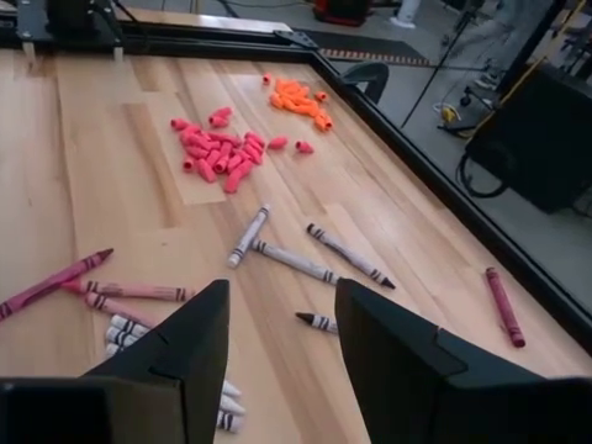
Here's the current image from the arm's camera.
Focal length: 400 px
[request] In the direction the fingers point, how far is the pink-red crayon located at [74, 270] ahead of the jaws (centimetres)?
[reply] 15.5
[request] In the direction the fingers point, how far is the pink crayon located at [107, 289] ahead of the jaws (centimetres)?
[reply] 14.6
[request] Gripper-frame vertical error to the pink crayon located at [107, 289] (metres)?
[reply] 0.083 down
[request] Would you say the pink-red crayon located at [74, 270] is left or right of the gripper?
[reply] left
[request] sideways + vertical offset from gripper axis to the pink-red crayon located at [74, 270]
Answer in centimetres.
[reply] 13.5 left, then 7.4 down
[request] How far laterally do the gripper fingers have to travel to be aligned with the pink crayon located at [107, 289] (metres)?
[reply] 0.109 left
